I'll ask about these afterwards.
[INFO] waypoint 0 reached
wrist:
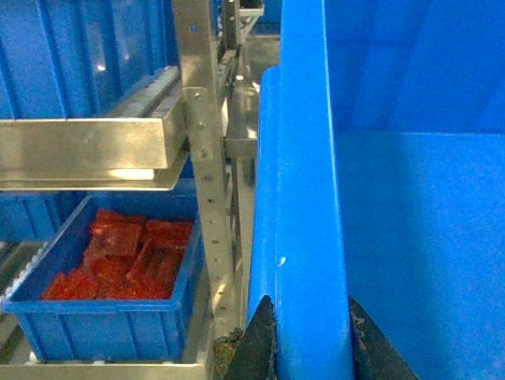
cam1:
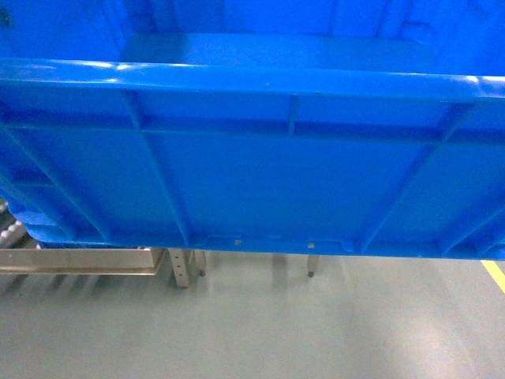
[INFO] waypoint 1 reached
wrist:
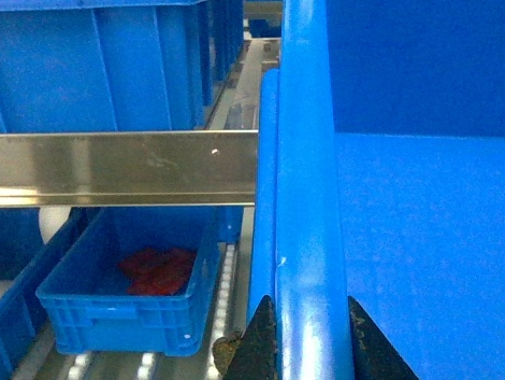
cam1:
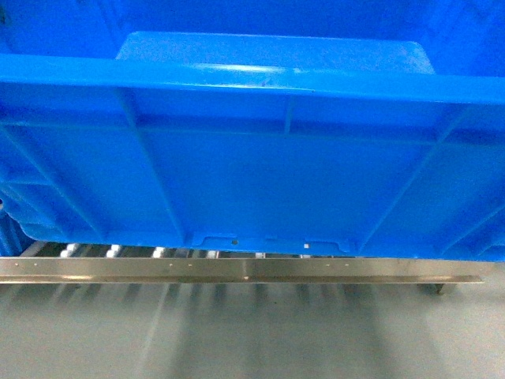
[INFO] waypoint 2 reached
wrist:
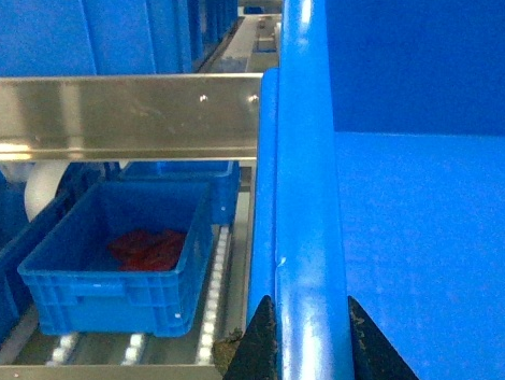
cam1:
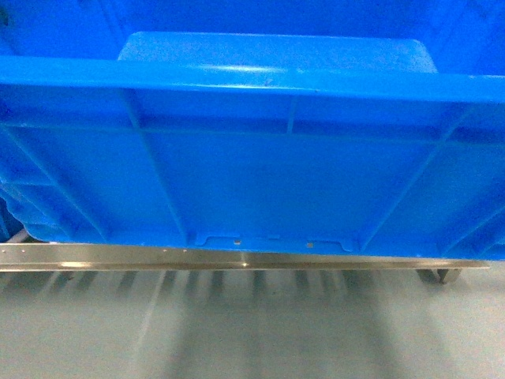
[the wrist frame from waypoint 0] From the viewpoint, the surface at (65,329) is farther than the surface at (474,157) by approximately 544 millimetres.
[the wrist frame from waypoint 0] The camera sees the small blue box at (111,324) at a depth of 840 millimetres.
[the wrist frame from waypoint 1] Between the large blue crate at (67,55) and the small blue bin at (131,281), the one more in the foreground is the large blue crate.
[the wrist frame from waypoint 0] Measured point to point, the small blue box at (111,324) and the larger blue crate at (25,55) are 527 millimetres apart.
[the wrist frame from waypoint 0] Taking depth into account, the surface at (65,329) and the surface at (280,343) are 891 millimetres apart.
